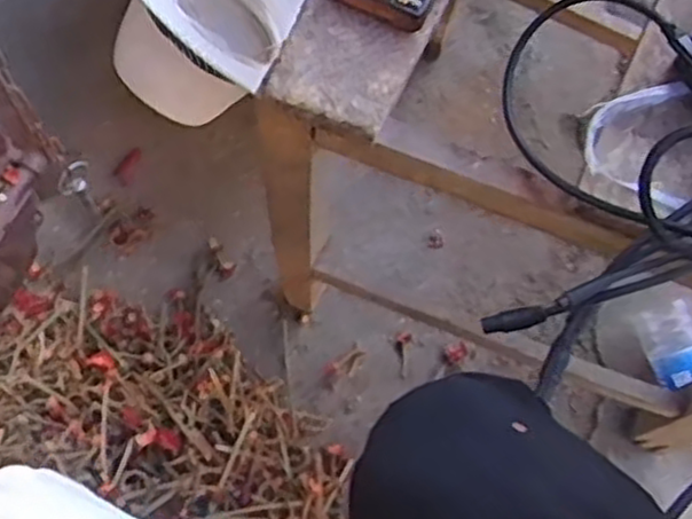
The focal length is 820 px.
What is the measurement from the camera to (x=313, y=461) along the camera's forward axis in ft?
2.596

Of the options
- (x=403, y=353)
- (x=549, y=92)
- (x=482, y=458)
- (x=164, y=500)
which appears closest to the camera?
(x=482, y=458)

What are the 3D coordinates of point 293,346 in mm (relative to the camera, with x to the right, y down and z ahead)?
(-52, 85, 822)

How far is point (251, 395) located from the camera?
774 millimetres

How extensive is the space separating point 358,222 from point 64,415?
1.147ft

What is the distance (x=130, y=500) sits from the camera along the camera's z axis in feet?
2.232

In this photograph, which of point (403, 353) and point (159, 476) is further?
point (403, 353)

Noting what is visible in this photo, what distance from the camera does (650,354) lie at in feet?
2.700

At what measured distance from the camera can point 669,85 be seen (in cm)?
43.9

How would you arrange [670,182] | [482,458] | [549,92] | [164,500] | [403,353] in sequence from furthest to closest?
[549,92], [403,353], [164,500], [670,182], [482,458]

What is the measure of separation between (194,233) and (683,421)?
0.490 m

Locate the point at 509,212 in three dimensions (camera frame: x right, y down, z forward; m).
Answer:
(0.091, -0.027, 0.461)

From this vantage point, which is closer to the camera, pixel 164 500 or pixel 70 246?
pixel 164 500

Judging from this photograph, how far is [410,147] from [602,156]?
0.332 feet

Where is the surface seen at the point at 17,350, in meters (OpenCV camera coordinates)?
(-0.309, 0.084, 0.772)

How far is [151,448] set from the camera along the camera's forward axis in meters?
0.723

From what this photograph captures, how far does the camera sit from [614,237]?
0.442m

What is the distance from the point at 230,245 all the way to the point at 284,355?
13.0 centimetres

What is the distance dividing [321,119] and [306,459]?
1.456 ft

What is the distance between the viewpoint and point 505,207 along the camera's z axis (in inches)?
18.07

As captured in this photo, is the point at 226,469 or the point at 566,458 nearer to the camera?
the point at 566,458

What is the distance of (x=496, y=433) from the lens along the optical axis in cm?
38.9

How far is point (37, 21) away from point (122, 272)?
31.5cm
